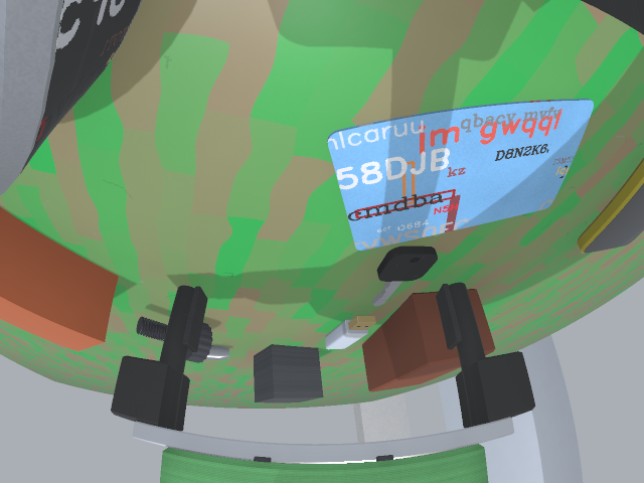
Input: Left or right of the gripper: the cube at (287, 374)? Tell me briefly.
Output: The answer is left.
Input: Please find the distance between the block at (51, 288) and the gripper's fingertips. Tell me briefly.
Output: That's about 10.9 centimetres.
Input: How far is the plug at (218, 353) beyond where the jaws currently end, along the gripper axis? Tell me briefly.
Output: Around 0.7 centimetres forward.
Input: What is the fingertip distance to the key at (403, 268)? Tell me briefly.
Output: About 3.5 centimetres straight-line.
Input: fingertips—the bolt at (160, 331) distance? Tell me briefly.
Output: Approximately 9.0 centimetres.
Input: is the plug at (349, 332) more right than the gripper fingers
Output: yes
